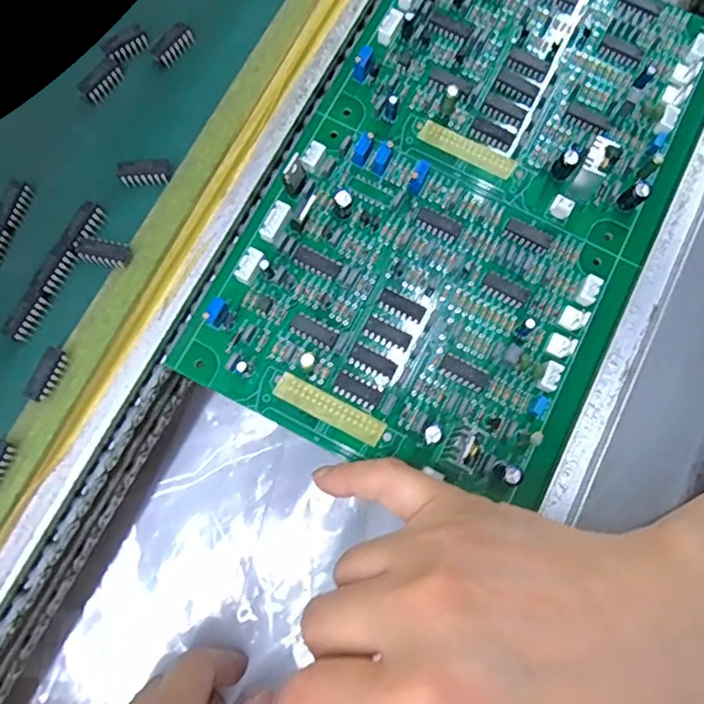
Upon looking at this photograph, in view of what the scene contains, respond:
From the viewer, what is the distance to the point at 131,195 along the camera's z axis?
21.9cm

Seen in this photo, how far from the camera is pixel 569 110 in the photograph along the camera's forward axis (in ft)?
0.794

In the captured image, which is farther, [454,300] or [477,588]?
[454,300]

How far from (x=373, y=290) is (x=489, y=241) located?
0.052 m

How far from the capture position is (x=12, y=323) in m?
0.202

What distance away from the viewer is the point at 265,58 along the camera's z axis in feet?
0.757

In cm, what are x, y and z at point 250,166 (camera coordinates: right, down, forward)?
(-4.1, -7.5, 23.0)

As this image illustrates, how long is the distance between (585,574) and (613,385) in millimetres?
85

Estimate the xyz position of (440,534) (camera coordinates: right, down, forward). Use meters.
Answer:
(0.025, 0.052, 0.161)

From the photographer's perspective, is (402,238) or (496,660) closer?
(496,660)

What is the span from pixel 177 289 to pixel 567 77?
7.38 inches

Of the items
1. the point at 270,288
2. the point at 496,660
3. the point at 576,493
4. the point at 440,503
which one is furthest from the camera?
the point at 270,288

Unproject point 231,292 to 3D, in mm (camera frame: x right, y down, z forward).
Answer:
(-48, -24, 225)

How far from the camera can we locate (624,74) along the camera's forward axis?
0.248m

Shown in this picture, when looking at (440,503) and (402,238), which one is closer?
(440,503)

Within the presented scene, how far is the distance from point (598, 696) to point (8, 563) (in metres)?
0.188

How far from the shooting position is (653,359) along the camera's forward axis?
21.0 cm

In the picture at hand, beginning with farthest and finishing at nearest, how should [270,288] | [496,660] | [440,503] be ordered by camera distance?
[270,288], [440,503], [496,660]

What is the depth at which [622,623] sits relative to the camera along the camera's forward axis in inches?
5.60

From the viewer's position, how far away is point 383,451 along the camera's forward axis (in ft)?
0.700

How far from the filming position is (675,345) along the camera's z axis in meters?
0.211

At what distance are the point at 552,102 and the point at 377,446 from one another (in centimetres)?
16.4

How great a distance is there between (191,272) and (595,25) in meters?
0.206
